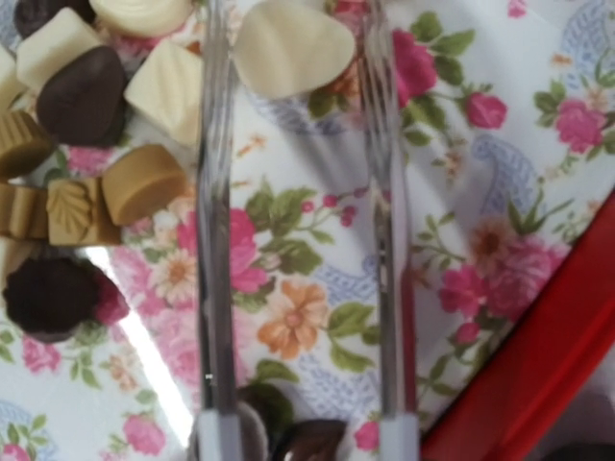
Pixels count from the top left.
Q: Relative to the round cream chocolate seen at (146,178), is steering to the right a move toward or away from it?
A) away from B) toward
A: A
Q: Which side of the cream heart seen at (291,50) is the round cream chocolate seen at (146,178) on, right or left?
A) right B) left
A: B
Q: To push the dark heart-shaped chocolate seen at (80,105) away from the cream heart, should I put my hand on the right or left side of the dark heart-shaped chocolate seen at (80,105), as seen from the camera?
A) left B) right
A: B
